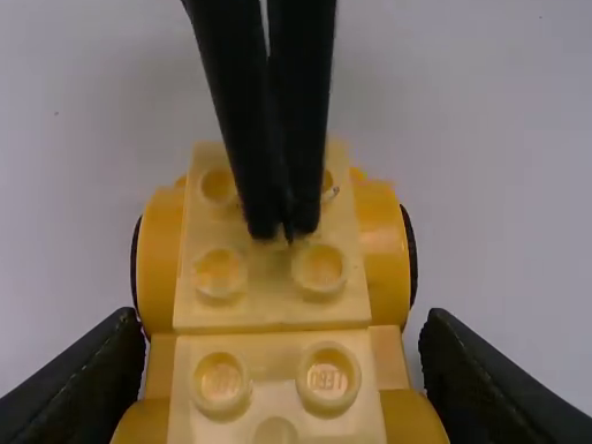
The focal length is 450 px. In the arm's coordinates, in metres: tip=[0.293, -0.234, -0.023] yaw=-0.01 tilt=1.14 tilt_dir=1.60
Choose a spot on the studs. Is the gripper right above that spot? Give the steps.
Studs: pixel (320, 266)
Spot straight below the gripper: (278, 334)
Offset right in the picture ≈ 0.009 m
Offset up in the picture ≈ 0.003 m
Picture right, in the arm's axes = (cos(yaw), sin(yaw)) = (cos(-0.01), sin(-0.01)) = (1.000, -0.010)
Picture up, in the arm's axes = (-sin(yaw), cos(yaw)) = (0.010, 1.000)
Move = offset right · picture right + offset up · picture up = 0.009 · (1.000, -0.010) + 0.003 · (0.010, 1.000) = (0.009, 0.003) m
New position = tip + move = (0.293, -0.234) + (0.009, 0.003) = (0.302, -0.231) m
Length of the move = √(0.009² + 0.003²) = 0.009 m
Lined up (within 0.02 m)? 0.009 < 0.02, so yes
